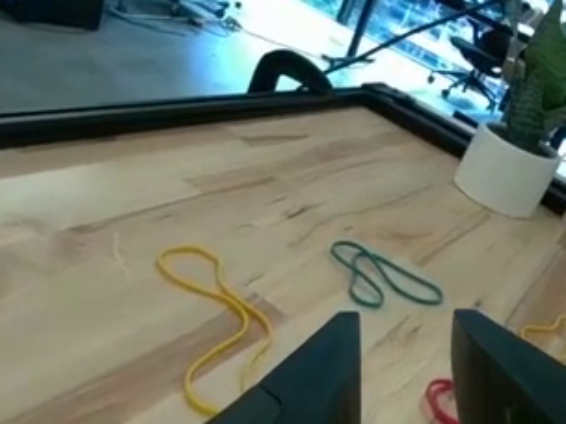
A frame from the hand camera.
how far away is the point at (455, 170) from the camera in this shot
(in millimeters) approximately 721 millimeters
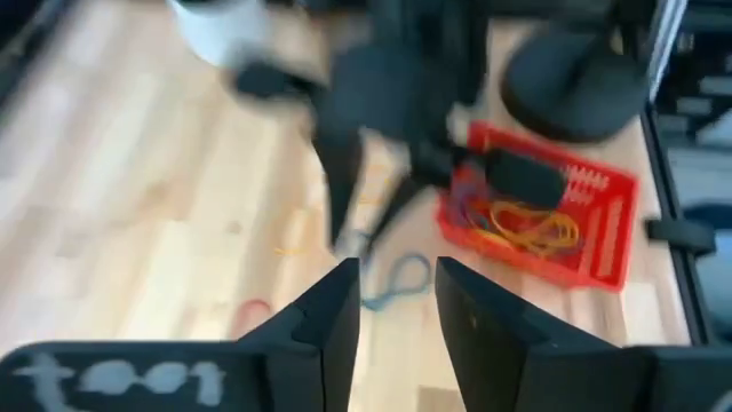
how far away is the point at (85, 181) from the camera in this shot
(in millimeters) approximately 387 millimeters
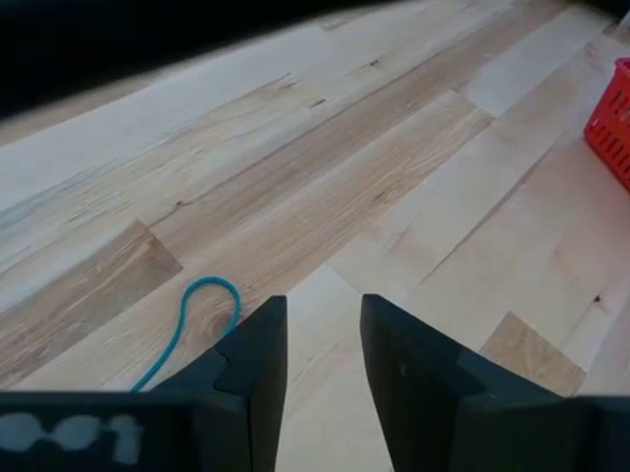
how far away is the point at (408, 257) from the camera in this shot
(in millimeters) approximately 245 millimeters
